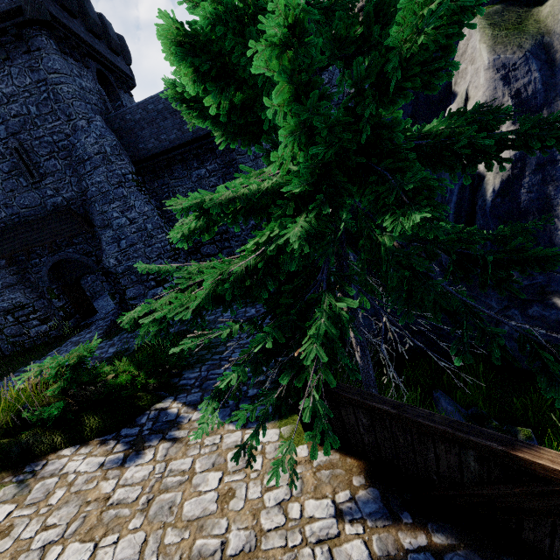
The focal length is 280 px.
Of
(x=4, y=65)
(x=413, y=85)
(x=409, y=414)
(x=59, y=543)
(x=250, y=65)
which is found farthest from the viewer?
(x=4, y=65)

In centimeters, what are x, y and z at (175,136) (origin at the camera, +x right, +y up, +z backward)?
(-577, 790, -1546)

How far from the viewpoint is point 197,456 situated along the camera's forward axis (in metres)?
4.34

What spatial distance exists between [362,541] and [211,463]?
225 centimetres

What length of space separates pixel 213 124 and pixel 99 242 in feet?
51.0

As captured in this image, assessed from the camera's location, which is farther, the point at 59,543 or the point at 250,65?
the point at 59,543

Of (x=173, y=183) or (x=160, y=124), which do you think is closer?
(x=160, y=124)

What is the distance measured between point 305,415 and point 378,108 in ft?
8.65

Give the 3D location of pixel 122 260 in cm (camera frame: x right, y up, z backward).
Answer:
(-871, 109, -1545)

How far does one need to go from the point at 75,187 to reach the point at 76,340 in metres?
8.24

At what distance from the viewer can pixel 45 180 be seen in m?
14.6

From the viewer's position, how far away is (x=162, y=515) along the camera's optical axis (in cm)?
350

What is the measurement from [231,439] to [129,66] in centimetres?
2725

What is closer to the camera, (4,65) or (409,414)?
(409,414)

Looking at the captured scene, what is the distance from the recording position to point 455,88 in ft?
20.2

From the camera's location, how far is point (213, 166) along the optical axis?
1628cm

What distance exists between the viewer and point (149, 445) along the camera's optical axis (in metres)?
4.69

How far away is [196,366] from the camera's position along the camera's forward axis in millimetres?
7539

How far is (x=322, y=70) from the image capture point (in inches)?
343

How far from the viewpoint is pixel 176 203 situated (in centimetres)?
254

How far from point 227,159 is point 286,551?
16487mm

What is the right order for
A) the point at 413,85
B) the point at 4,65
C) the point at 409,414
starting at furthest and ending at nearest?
1. the point at 4,65
2. the point at 409,414
3. the point at 413,85

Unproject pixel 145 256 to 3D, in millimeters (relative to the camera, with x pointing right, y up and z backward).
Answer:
(-7398, 1277, -15422)
